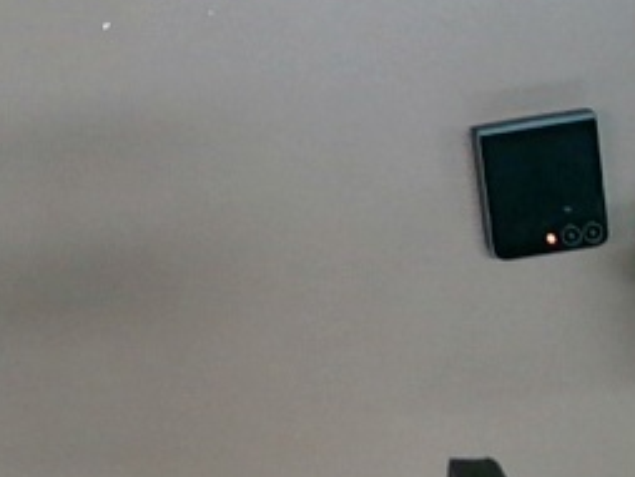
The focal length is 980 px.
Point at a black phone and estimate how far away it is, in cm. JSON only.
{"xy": [540, 184], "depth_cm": 58.0}
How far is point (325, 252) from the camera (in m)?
0.600
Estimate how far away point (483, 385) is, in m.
0.607
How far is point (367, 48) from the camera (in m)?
0.581
